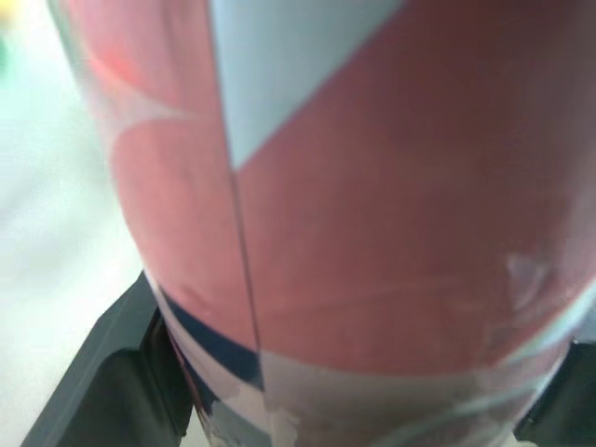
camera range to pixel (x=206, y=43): 48 mm.
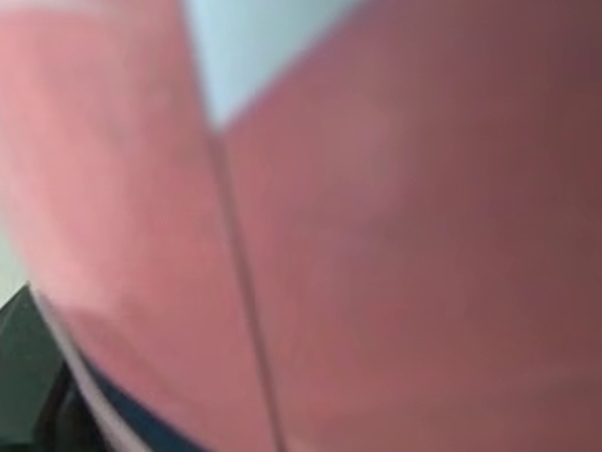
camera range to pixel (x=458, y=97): 39 mm.
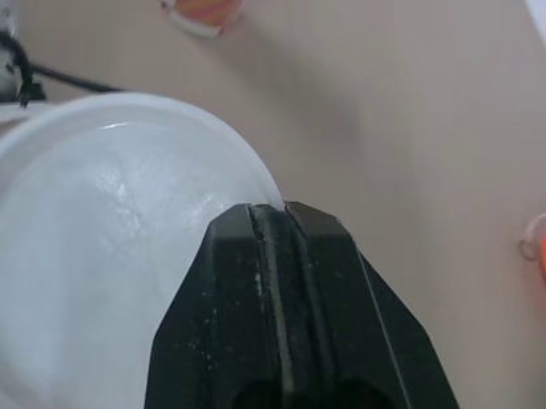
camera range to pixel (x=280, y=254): 73 mm.
